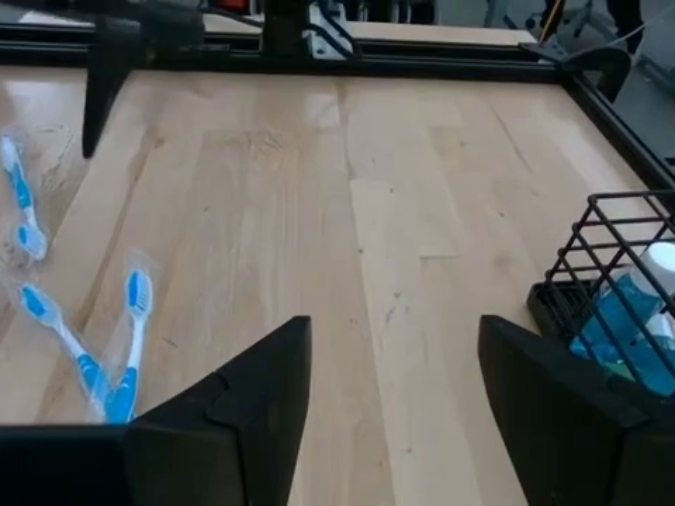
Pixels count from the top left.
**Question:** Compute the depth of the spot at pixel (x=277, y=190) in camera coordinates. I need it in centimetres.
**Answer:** 40.3 cm, roughly.

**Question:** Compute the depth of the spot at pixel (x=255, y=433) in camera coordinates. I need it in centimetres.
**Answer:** 6.4 cm, roughly.

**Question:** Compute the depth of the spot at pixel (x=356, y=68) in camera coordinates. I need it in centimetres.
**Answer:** 55.6 cm, roughly.

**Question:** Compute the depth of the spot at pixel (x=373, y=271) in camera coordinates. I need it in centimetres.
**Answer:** 34.3 cm, roughly.

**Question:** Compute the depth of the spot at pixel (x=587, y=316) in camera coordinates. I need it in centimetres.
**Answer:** 27.1 cm, roughly.

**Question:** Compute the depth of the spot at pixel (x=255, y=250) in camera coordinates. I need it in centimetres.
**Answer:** 35.0 cm, roughly.

